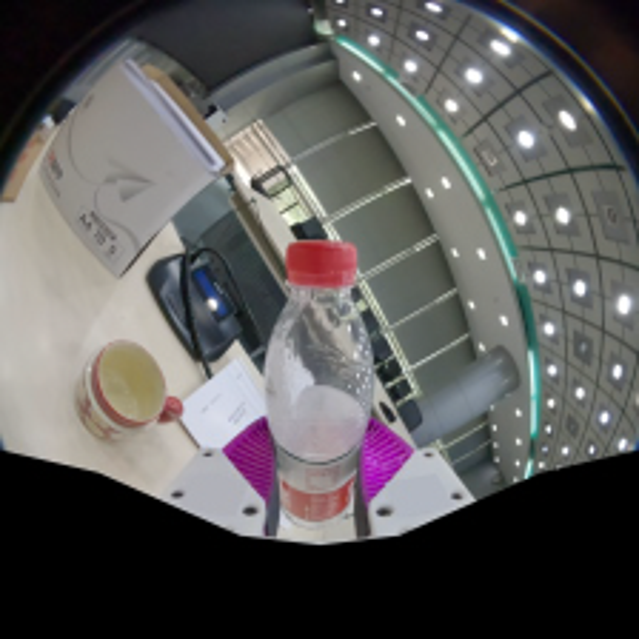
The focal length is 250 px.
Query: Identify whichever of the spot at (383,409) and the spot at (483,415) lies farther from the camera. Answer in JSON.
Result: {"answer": "spot at (483,415)"}
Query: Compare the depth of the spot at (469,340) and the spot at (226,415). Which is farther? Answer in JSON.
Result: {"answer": "spot at (469,340)"}
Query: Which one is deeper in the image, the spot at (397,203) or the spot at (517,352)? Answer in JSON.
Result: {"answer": "spot at (397,203)"}
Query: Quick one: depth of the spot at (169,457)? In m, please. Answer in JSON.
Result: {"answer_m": 0.23}
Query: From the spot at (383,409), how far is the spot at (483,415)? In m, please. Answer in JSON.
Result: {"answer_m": 7.06}
